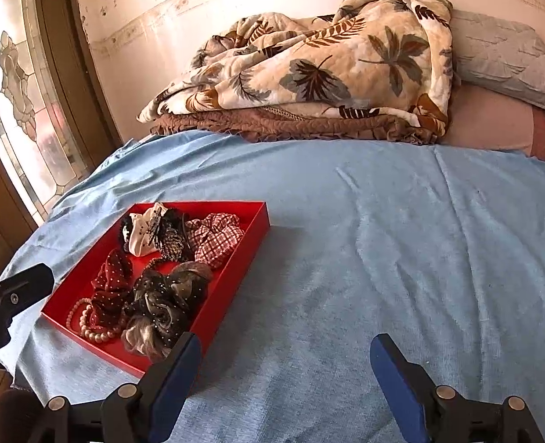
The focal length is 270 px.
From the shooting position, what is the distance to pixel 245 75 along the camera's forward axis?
590mm

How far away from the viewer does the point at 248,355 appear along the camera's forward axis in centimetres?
20.5

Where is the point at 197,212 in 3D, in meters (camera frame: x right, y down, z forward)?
(-0.106, -0.015, 0.373)

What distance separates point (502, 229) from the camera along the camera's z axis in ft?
0.862

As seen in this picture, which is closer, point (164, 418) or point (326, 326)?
point (164, 418)

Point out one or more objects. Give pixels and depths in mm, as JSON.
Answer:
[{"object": "blue cloth", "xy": [377, 267], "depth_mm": 261}]

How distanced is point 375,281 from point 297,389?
0.132 meters

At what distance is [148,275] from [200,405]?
5.15 inches

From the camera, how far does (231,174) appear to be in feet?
1.651

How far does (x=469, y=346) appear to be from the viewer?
165 mm

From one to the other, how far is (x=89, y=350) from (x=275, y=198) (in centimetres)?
31.9

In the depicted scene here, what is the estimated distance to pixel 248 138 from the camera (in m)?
0.647

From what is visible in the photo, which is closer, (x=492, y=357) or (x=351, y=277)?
(x=492, y=357)

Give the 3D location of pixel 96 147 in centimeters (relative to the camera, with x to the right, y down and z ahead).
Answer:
(-85.0, -39.4, 108.1)

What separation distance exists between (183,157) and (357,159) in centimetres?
39.6

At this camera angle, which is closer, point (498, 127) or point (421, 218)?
point (421, 218)

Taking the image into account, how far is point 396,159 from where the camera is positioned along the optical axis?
0.449 m

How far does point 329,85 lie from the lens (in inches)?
19.68
